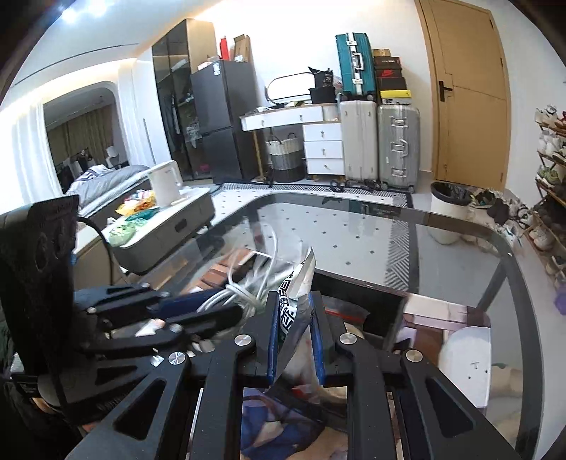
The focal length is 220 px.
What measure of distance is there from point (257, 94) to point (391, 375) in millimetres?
2649

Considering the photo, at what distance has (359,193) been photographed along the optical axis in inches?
65.33

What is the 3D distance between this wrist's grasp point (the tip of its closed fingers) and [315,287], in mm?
87

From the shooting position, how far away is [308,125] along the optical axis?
1.66m

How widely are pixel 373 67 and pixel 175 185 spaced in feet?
5.54

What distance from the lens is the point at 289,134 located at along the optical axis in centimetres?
214.5

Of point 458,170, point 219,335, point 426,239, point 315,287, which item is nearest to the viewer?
point 219,335

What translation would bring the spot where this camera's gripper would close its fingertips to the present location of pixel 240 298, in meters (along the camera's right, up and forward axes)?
(-0.039, -0.001, 0.018)

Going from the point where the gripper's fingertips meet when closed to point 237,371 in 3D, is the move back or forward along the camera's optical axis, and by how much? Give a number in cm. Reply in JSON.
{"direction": "back", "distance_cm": 6.5}

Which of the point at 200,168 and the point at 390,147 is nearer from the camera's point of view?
the point at 390,147

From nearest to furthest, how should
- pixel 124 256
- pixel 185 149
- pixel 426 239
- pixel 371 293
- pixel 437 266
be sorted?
pixel 371 293, pixel 437 266, pixel 426 239, pixel 124 256, pixel 185 149

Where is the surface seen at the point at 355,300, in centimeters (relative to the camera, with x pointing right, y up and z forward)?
(5.9, -5.3, 19.9)

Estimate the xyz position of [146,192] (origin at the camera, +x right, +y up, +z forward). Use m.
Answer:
(-0.873, 0.313, 1.045)

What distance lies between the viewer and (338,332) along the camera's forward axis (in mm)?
87

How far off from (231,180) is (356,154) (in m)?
1.38

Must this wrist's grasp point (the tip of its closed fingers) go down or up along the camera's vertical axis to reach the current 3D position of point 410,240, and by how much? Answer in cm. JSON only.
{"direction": "up", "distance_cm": 4.6}

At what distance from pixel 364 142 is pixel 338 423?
5.884ft

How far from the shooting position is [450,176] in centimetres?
171.7

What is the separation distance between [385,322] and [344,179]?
180.1 centimetres

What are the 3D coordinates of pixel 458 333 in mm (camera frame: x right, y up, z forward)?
(198, -106, 189)

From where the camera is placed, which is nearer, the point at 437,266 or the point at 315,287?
the point at 315,287

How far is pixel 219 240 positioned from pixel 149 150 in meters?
3.31

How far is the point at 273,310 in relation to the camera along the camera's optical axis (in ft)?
0.33

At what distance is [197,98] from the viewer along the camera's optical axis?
1.83 metres

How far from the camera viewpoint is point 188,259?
392mm

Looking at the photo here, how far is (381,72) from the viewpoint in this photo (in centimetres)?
123.2
